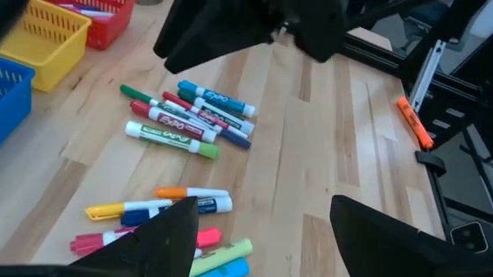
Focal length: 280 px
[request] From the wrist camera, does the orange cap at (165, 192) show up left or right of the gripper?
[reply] Left
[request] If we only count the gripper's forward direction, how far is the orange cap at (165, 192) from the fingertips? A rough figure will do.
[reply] About 8 inches
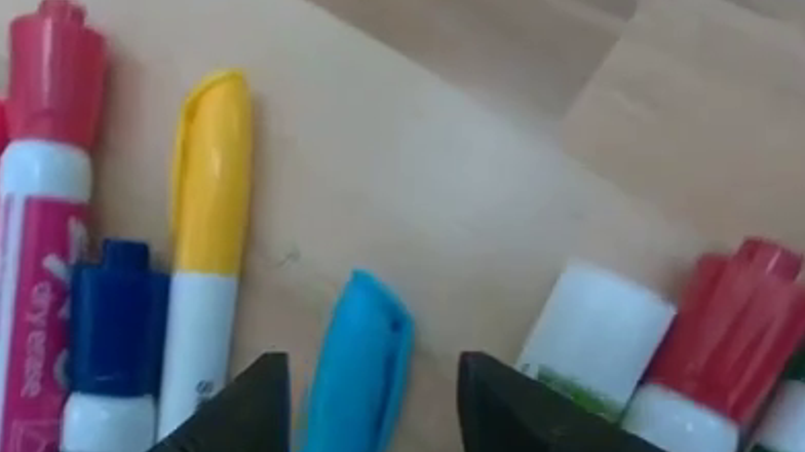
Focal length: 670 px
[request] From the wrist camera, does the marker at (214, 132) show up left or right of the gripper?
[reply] Left
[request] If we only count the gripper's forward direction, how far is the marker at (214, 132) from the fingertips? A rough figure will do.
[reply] About 1 inch
